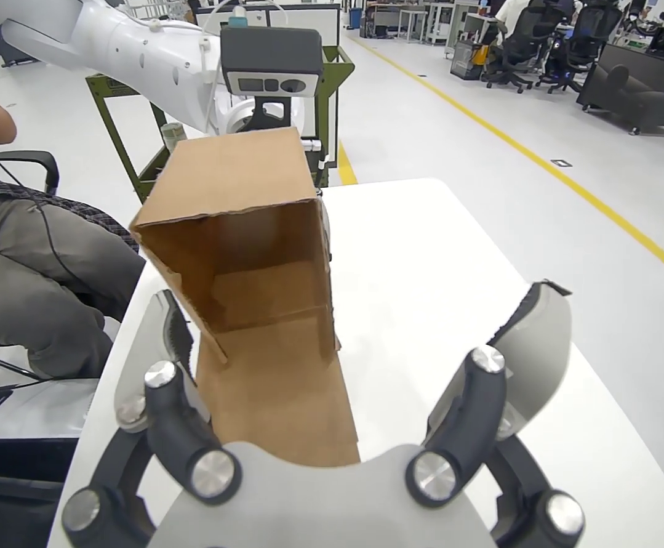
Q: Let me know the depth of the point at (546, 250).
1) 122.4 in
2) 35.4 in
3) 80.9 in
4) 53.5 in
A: 4)
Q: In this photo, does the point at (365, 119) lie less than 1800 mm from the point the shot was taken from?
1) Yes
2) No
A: 2)
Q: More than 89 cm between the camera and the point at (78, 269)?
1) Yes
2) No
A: 2)
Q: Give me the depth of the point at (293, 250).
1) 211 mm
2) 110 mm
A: 1)
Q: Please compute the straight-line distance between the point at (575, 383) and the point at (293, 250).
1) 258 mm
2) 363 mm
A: 2)
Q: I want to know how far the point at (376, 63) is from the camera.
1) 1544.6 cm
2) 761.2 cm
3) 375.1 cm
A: 3)
